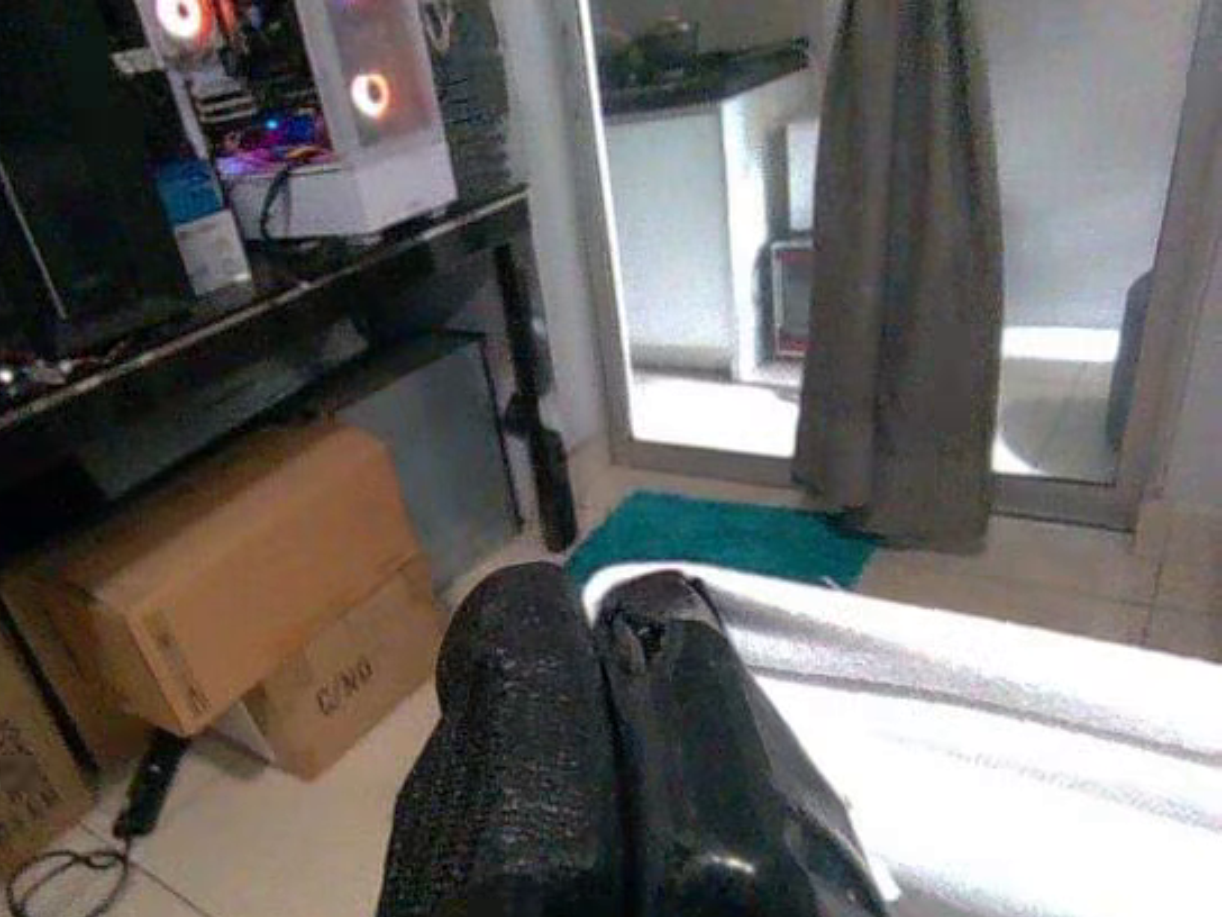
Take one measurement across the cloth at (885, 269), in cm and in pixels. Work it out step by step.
True size ≈ 23.7 cm
Opposite edges: (816, 265), (1000, 276)
Apparent size = √((1000 − 816)² + (276 − 265)²) = 184 px
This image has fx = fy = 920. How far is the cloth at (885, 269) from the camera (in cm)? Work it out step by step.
Depth = focal length × true size / apparent size = 920 × 23.7 / 184 = 118.5 cm
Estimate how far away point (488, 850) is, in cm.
5.8
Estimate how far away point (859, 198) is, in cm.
120.7
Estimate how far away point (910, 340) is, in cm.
127.3
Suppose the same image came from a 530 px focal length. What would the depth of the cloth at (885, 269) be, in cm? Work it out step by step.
Depth = focal length × true size / apparent size = 530 × 23.7 / 184 = 68.3 cm
